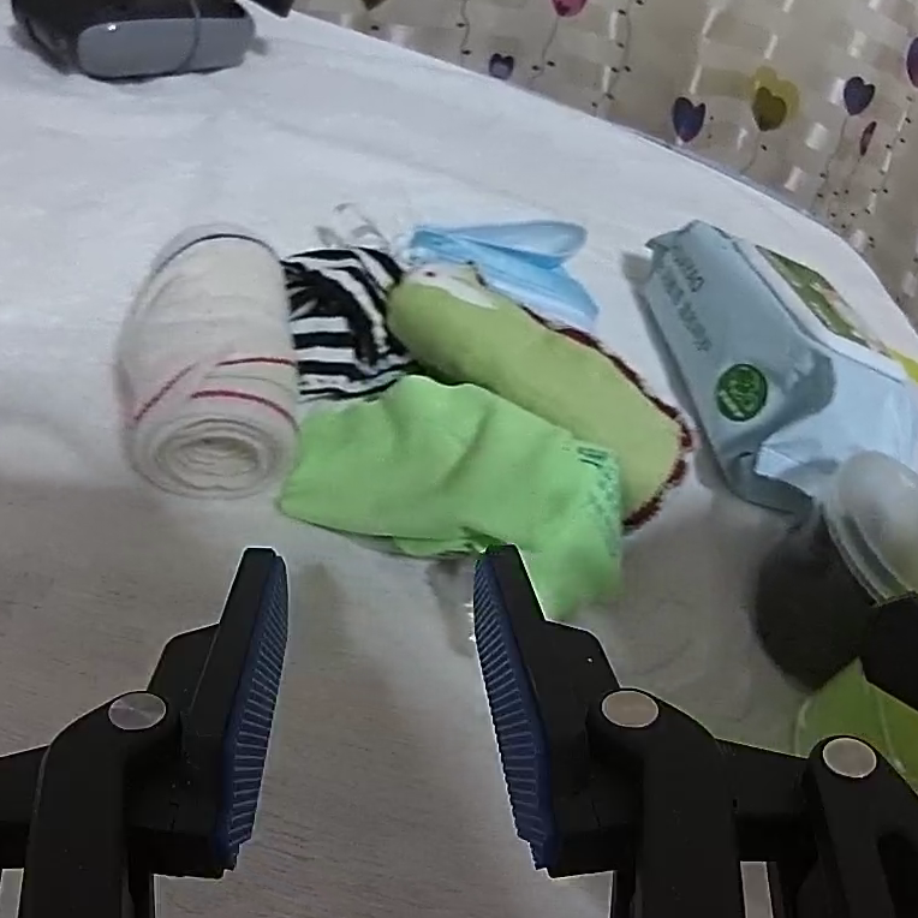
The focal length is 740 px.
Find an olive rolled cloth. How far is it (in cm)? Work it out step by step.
Location: (547, 391)
Edge pixels: (412, 274), (671, 481)
Size in pixels = √((671 - 412)² + (481 - 274)²) = 332 px
True size ≈ 10.7 cm
Distance = focal length × true size / size in pixels = 740 × 10.7 / 332 = 23.8 cm
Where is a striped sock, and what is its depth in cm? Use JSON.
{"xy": [343, 331], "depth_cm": 24.8}
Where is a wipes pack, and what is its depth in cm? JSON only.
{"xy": [775, 367], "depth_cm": 26.1}
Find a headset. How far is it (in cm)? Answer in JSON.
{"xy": [138, 18], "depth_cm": 35.3}
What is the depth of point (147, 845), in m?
0.064
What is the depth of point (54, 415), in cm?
20.6
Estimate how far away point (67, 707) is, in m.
0.147
